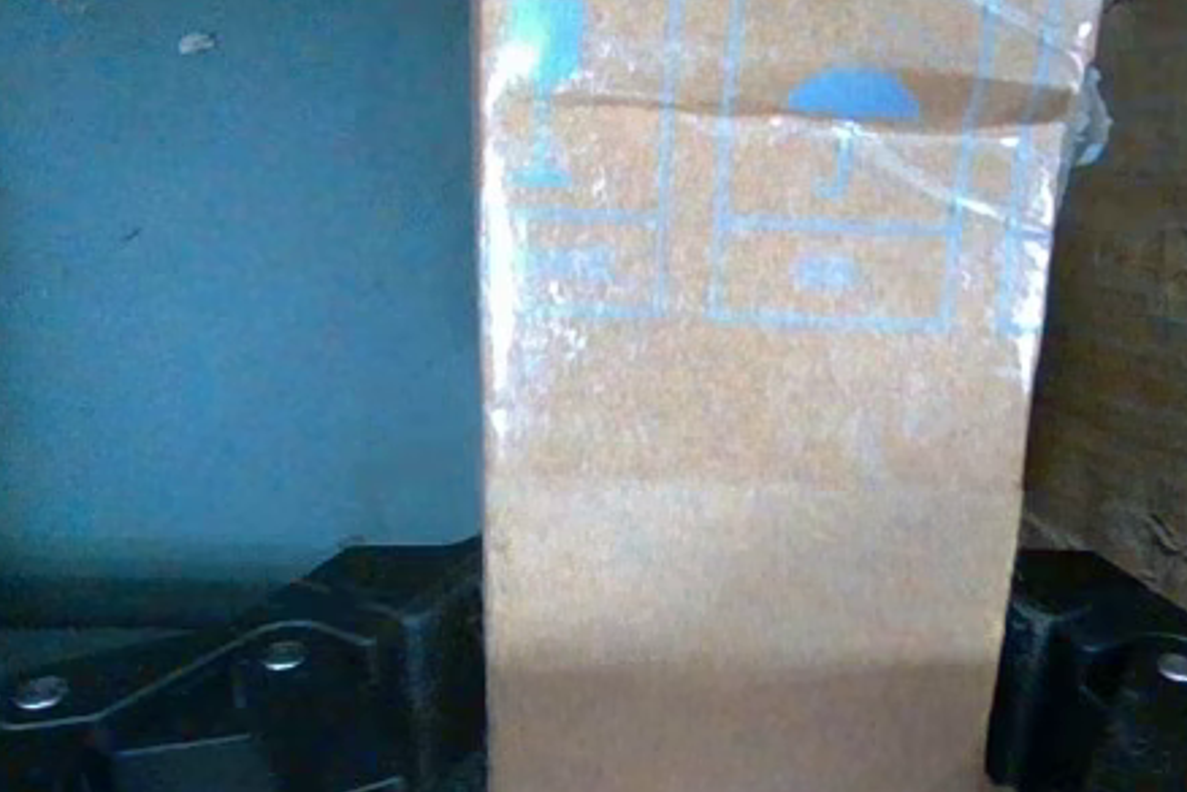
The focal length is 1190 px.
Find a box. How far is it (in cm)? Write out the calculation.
Position in the image: (765, 478)
Edge pixels: (486, 406), (1028, 406)
Size in the image = 1028 - 486 = 542 px
Physical size ≈ 5.3 cm
Depth = focal length * physical size / size in the image = 1190 * 5.3 / 542 = 11.6 cm
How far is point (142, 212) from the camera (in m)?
0.271
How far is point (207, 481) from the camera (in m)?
0.291
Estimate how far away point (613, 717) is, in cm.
12.2
